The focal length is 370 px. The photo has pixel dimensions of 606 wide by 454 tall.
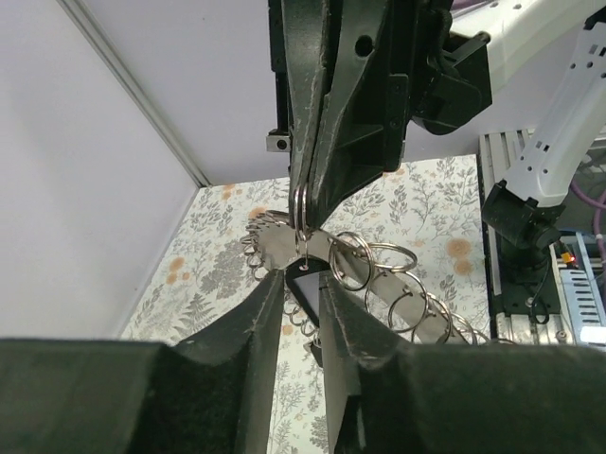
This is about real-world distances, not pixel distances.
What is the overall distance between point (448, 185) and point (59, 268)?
2.507 feet

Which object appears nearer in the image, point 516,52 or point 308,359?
point 516,52

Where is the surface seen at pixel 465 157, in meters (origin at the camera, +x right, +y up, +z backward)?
(0.328, 0.153, -0.750)

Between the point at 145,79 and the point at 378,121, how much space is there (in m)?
0.83

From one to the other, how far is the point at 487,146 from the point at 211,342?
80.5cm

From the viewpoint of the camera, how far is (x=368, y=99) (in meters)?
0.18

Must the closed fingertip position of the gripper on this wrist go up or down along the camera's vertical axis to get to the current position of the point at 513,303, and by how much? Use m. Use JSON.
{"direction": "down", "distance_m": 0.084}

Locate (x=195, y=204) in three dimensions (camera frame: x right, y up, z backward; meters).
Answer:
(-0.295, 0.074, -0.990)

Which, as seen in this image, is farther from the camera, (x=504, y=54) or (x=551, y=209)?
(x=551, y=209)

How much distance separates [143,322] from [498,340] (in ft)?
2.19

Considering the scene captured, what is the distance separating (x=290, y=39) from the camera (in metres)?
0.16

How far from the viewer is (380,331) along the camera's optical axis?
0.284 ft

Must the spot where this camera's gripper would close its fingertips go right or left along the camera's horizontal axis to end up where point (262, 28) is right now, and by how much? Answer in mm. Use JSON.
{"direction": "left", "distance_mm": 78}

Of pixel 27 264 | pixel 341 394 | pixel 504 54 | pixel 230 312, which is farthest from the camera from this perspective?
pixel 27 264

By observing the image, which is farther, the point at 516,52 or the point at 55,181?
the point at 55,181

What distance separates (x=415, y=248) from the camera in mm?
653

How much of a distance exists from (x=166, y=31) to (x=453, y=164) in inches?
25.45

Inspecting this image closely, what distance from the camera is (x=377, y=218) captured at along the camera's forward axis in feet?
2.39

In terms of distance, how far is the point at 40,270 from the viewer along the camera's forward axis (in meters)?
0.66

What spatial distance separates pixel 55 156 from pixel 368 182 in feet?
2.39

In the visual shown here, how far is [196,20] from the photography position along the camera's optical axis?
0.71 m

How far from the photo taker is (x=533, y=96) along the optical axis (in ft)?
2.27

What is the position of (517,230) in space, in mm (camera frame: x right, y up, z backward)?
(269, 2, -464)

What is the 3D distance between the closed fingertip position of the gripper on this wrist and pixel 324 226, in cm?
62.2

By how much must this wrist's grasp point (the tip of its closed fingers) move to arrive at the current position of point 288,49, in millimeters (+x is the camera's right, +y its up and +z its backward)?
(-4, 98, -10)

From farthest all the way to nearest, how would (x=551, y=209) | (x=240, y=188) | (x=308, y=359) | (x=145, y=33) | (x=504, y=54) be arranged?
(x=240, y=188) → (x=145, y=33) → (x=308, y=359) → (x=551, y=209) → (x=504, y=54)

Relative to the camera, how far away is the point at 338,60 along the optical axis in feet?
0.50
